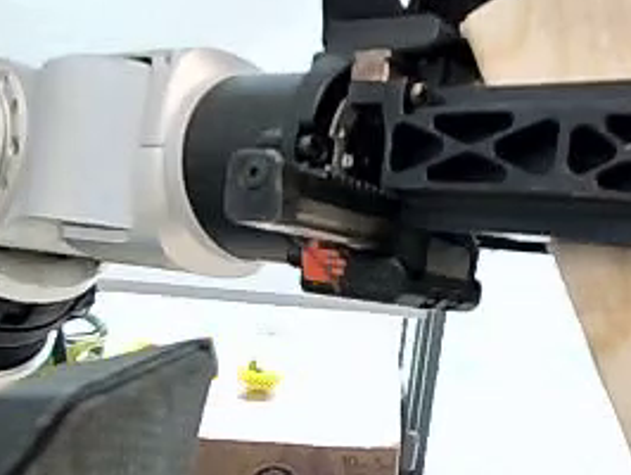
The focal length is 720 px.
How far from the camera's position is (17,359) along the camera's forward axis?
302 mm

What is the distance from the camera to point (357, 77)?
6.94 inches

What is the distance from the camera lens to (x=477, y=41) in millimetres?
165

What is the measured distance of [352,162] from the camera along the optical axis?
0.529 ft

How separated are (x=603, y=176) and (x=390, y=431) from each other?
1.307 metres

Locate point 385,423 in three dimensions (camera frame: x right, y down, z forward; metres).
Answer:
(0.135, 0.367, 1.398)

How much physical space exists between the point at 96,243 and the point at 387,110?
11.7 cm

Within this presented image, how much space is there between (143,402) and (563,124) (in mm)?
90

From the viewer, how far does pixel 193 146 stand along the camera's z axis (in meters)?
0.208

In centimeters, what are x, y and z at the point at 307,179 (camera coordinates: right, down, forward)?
(-0.1, -1.1, 14.6)

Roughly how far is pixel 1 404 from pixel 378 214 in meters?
0.092

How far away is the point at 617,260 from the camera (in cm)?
13.1

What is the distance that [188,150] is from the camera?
8.22 inches

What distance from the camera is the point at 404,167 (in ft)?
0.511

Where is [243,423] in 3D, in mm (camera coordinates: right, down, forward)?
(-132, 346, 1363)

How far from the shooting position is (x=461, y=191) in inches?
5.59
